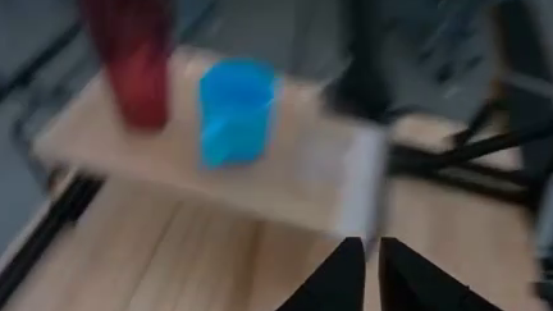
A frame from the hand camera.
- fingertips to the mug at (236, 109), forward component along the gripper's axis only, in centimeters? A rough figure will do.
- ~33 centimeters
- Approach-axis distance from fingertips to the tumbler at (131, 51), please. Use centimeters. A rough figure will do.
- ~34 centimeters
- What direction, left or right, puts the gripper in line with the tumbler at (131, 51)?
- Left
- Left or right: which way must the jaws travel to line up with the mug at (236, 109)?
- Left
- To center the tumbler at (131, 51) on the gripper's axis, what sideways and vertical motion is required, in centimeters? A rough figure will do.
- Left by 22 centimeters, then up by 4 centimeters
